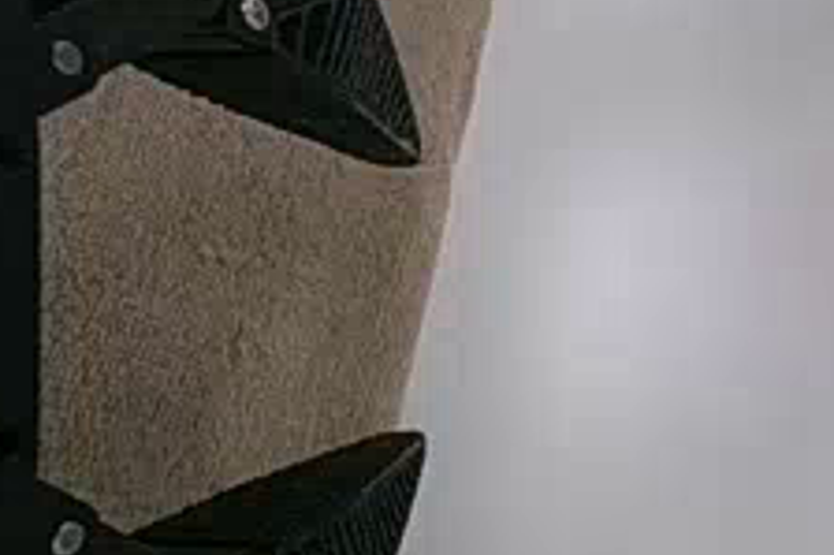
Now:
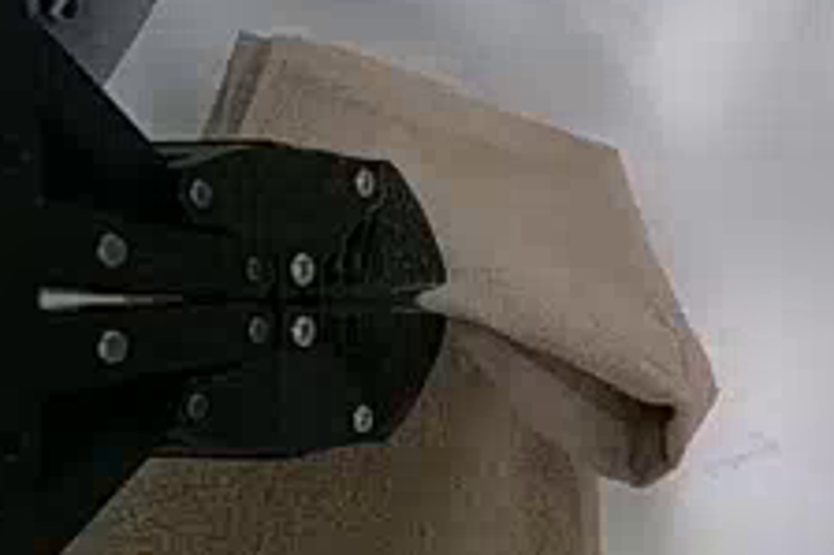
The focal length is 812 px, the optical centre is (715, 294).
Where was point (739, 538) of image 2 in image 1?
[612, 79]
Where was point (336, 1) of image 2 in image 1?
out of view
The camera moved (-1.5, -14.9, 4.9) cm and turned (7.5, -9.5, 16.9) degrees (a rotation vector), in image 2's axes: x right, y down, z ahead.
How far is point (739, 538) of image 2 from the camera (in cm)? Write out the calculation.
Match in image 1: (612, 79)
Lens distortion: small
With the camera's turn undone = (612, 79) rotated by (-7.5, 9.5, -16.9) degrees = (706, 208)
Disparity in y = 208 - 538 = -330 px
Pixels from centre = 208 - 294 = -86 px
Depth = (focal length * move down - pixels from centre * move ahead) / disparity = (812 * (-14.9) - (-86) * 4.9) / (-330) = (-12098.8 - (-421.4)) / (-330) = -11677.4 / (-330) = 35.4 cm
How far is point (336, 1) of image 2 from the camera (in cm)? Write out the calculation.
Match in image 1: out of view, so can't triangulate
Depth by eye: about 44.4 cm
